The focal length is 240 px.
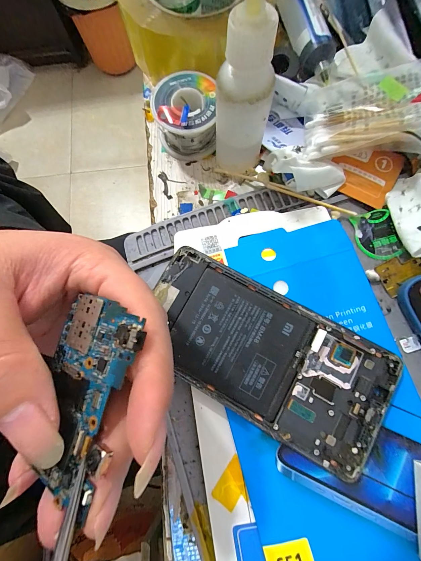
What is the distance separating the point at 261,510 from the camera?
0.462ft

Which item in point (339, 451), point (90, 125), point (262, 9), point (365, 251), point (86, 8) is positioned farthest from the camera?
point (90, 125)

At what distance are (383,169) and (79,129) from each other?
1.348 meters

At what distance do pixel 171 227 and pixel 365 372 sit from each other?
6.41 inches

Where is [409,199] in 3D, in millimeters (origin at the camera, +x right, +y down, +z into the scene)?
(143, -58, 174)

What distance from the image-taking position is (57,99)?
116.6 centimetres

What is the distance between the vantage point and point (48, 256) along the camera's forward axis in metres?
0.103

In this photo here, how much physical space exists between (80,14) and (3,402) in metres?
1.405

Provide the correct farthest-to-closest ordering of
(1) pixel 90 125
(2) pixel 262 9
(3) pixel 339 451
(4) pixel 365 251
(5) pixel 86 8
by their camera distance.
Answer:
(1) pixel 90 125 → (5) pixel 86 8 → (4) pixel 365 251 → (3) pixel 339 451 → (2) pixel 262 9

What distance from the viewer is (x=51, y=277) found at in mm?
102

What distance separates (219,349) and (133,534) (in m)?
0.829

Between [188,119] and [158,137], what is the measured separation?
4.2 centimetres

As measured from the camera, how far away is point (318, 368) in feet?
0.490

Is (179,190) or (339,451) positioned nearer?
(339,451)

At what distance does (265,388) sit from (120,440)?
0.089 metres

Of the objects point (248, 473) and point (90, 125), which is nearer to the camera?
point (248, 473)

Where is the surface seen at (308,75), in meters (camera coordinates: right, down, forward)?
(0.080, -0.168, 0.199)

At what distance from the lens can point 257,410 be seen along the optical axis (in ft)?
0.471

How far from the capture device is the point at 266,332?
0.498 feet

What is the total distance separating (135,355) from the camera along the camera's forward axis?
0.273 feet

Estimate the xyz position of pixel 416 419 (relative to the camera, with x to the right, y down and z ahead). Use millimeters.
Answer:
(123, 83, 145)

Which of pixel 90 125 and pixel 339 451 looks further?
pixel 90 125

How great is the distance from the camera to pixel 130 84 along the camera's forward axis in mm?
1148
